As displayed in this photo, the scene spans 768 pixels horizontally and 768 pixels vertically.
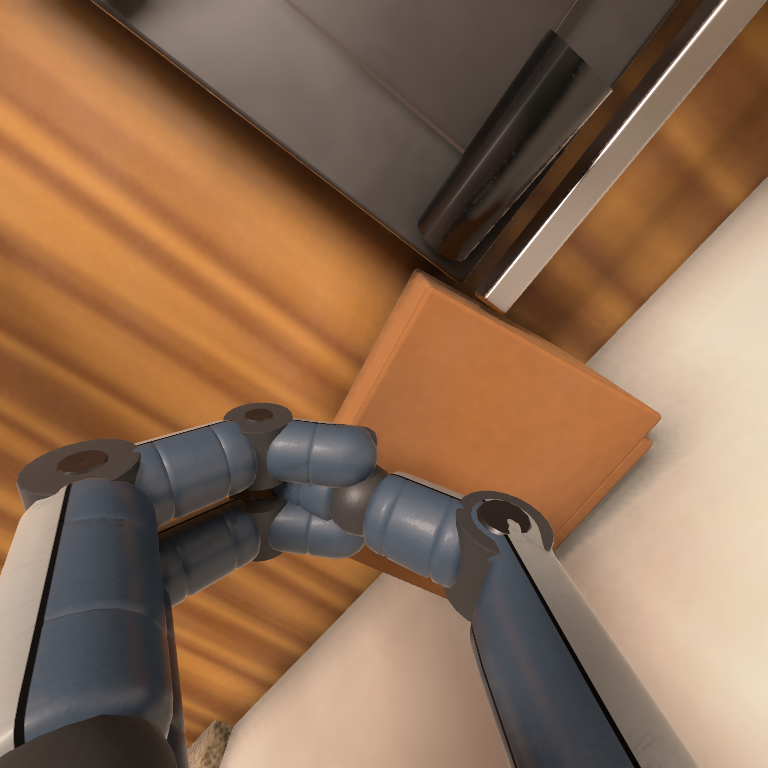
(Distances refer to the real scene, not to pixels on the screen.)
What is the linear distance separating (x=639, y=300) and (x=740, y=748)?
192mm

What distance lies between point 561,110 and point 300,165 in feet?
0.429

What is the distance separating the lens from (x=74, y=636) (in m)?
0.039

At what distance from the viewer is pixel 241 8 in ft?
0.440

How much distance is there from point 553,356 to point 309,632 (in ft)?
1.052

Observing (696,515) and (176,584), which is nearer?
(176,584)

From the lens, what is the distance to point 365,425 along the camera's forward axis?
0.459 ft

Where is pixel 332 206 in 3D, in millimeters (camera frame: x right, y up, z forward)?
(-28, 95, 198)

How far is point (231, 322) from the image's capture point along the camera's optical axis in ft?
0.730

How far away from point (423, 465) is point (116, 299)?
207 millimetres

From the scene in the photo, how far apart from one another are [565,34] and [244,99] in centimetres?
12.2

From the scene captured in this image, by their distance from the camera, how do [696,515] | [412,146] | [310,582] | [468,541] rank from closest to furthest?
1. [468,541]
2. [696,515]
3. [412,146]
4. [310,582]

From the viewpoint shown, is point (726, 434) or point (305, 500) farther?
point (726, 434)

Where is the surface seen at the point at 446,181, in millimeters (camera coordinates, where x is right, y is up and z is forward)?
(23, 76, 138)

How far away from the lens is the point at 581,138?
18.3cm

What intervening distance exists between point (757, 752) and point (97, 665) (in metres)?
0.140

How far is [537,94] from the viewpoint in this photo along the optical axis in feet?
0.354

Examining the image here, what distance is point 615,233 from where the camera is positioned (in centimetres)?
19.8

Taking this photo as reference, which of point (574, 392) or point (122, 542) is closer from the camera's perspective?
point (122, 542)

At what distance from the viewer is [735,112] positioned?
0.177 metres

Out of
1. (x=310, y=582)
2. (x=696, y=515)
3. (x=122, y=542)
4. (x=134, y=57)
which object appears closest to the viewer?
(x=122, y=542)

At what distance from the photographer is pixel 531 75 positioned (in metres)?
0.108

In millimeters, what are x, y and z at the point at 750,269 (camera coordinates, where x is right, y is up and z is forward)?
(163, 51, 164)
